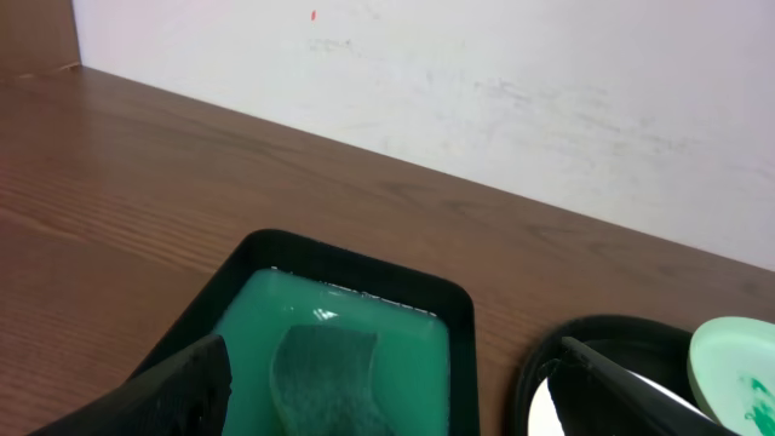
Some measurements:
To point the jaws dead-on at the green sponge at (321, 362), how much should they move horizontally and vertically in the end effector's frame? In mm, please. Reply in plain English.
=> Centering the claw on the green sponge at (321, 362) means moving it 43 millimetres to the left and 119 millimetres down.
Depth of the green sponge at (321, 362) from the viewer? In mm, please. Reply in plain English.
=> Seen from the camera, the green sponge at (321, 362) lies at a depth of 248 millimetres.
